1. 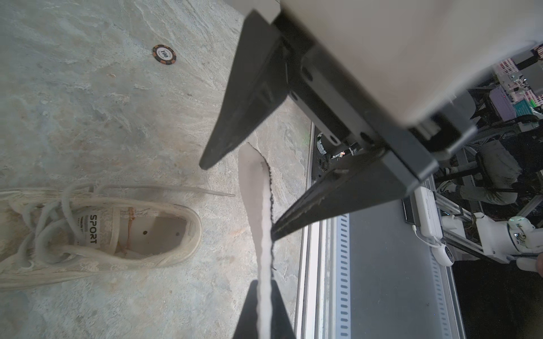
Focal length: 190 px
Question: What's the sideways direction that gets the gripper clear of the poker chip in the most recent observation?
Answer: right

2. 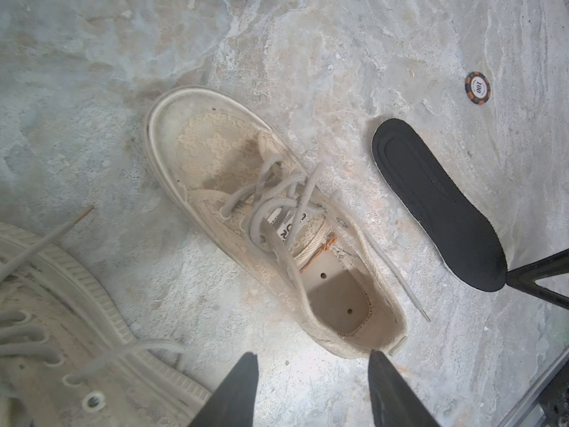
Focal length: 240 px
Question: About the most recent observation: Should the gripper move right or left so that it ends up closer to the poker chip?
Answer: right

